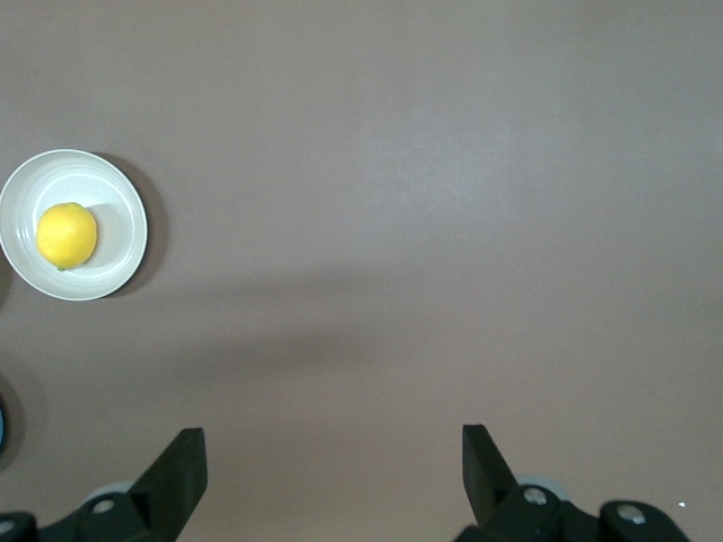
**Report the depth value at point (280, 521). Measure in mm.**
640 mm, roughly.

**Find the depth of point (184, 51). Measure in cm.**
56.0 cm, roughly.

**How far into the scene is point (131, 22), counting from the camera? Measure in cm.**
I'd say 55.7 cm.

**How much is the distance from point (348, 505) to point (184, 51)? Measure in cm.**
approx 66.5 cm

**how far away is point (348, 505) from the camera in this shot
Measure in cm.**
63.5 cm from the camera.

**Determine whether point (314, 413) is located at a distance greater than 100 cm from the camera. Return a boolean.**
False

